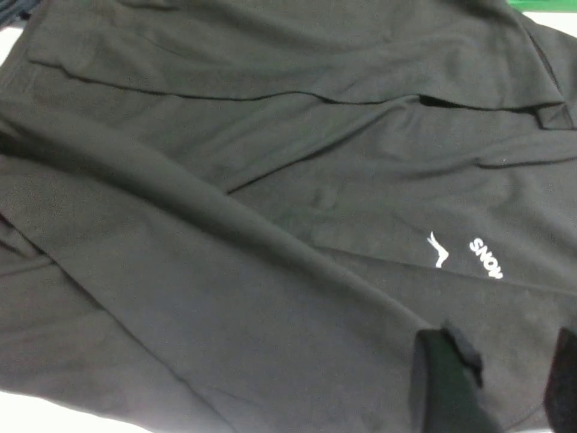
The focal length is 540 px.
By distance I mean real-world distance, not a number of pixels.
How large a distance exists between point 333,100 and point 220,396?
264mm

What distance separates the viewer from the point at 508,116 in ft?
1.50

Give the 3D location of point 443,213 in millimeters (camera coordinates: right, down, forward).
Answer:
(119, -2, 415)

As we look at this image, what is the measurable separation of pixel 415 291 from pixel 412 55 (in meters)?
0.23

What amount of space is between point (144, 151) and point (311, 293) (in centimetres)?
19.5

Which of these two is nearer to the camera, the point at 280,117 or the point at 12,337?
the point at 12,337

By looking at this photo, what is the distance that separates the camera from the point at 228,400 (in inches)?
14.07

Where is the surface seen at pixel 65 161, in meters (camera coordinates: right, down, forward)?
(-0.191, -0.047, 0.474)

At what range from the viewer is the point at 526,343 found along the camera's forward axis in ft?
1.17

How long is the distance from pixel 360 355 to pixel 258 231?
0.12 metres

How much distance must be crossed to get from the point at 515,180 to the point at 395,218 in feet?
0.33

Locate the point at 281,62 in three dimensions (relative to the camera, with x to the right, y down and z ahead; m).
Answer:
(-0.006, -0.143, 0.509)

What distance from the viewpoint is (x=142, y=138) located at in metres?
0.48

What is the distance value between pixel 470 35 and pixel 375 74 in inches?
3.91

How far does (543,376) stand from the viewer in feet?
1.14

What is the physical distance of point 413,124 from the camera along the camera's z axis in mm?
462

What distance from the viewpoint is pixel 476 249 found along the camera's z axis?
1.302 feet

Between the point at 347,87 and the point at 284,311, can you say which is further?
the point at 347,87

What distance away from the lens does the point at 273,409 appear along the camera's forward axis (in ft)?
1.15

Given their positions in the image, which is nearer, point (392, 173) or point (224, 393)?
point (224, 393)

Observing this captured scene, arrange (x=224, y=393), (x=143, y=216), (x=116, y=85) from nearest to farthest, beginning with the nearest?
1. (x=224, y=393)
2. (x=143, y=216)
3. (x=116, y=85)

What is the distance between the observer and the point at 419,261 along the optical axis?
39.7cm

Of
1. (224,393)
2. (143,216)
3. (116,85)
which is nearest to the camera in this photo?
(224,393)
